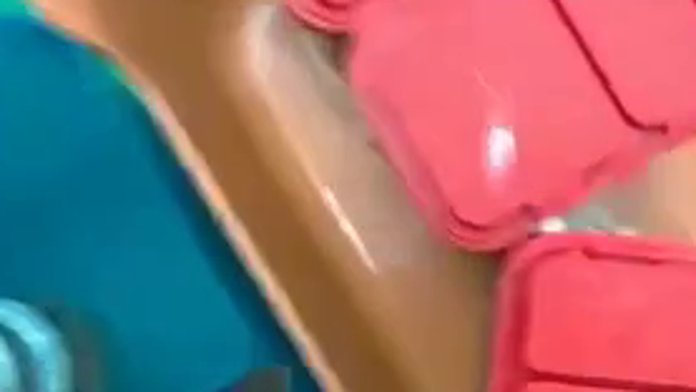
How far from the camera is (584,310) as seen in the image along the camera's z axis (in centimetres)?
13.3

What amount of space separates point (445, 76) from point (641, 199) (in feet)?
0.318

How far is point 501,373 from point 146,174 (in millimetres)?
131

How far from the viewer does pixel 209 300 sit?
22.8 cm

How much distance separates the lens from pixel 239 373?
22.5cm

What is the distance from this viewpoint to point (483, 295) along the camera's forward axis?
8.67 inches

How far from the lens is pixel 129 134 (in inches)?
9.21

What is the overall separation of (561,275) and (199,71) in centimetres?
12.2

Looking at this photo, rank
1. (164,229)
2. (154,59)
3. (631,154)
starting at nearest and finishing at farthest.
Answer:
(631,154), (154,59), (164,229)

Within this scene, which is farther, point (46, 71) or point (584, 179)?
point (46, 71)

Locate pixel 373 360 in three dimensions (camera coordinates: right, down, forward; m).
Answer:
(0.007, 0.044, 0.217)

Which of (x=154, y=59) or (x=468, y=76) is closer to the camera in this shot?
(x=468, y=76)

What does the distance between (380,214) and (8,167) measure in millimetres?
100

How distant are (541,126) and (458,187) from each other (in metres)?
0.018

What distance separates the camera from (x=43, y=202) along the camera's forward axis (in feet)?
0.780

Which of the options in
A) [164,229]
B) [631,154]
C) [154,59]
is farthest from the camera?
[164,229]

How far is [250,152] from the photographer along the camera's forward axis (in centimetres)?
22.4

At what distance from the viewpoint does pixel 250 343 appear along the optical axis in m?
0.225

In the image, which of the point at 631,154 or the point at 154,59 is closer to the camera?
the point at 631,154

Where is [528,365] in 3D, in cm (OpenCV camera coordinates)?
(3.0, 2.8, 13.3)

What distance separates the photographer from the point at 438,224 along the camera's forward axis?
0.140 meters

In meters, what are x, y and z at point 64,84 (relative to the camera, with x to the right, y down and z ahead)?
(-0.073, -0.029, 0.229)

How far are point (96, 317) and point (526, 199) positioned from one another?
0.142 m
